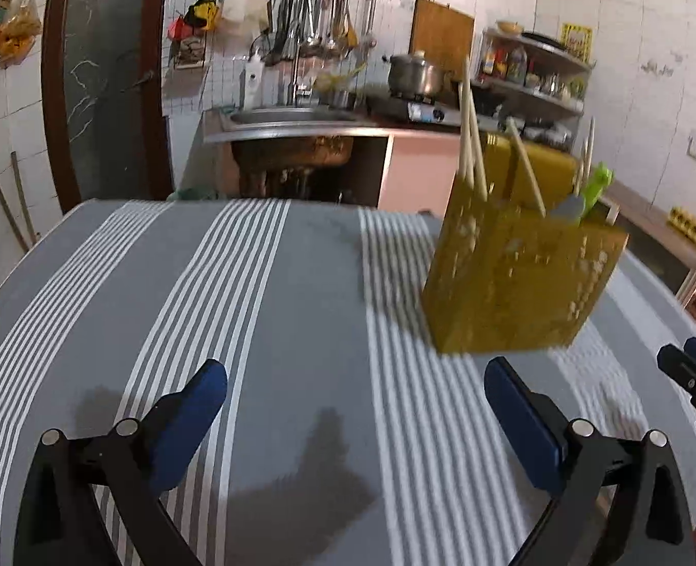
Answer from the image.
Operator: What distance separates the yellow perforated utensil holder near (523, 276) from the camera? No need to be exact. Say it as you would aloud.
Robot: twenty centimetres
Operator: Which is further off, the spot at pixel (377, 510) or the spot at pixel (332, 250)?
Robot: the spot at pixel (332, 250)
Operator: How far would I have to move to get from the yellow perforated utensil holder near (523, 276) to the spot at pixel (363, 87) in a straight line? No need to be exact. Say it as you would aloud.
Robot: one hundred forty-eight centimetres
